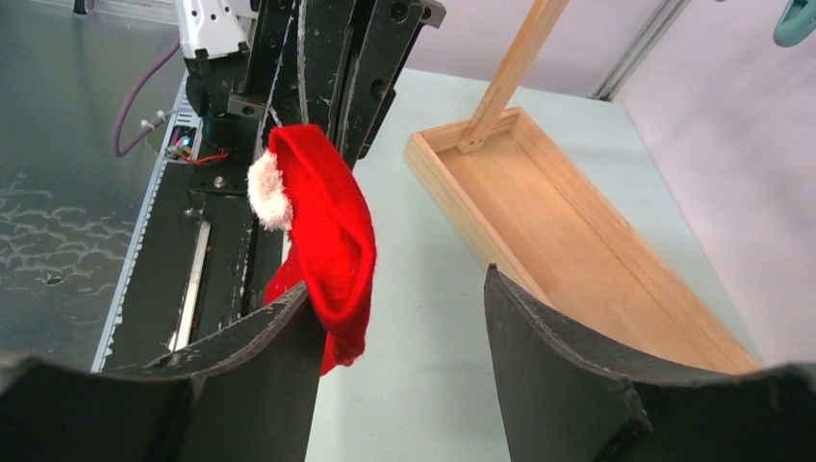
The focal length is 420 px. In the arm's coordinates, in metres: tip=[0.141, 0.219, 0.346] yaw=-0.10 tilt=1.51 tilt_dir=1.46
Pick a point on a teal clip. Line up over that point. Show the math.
Teal clip: at (794, 34)
Going straight down, the gripper lands at: (323, 434)
Error right in the picture ≈ 0.206 m
Error up in the picture ≈ 0.150 m
Picture right, in the arm's axes = (cos(yaw), sin(yaw)) = (cos(-0.10), sin(-0.10)) = (0.995, -0.100)
Picture up, in the arm's axes = (-sin(yaw), cos(yaw)) = (0.100, 0.995)
Move = error right * picture right + error up * picture up = 0.206 * (0.995, -0.100) + 0.150 * (0.100, 0.995) = (0.220, 0.129) m
Target = tip + move = (0.141, 0.219) + (0.220, 0.129) = (0.361, 0.348) m
Length of the move = sqrt(0.220^2 + 0.129^2) = 0.255 m
Lined up already (within 0.02 m)? 0.255 >= 0.02, so no
